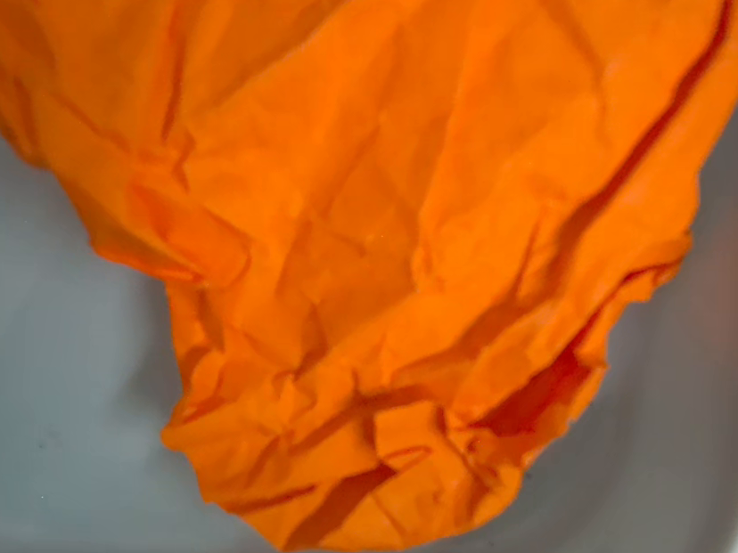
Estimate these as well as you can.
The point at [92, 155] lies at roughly 0.07 m from the camera.
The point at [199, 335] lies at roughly 0.08 m from the camera.
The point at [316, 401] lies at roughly 0.08 m from the camera.
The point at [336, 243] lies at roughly 0.07 m from the camera.
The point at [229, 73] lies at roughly 0.07 m from the camera.
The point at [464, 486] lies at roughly 0.08 m from the camera.
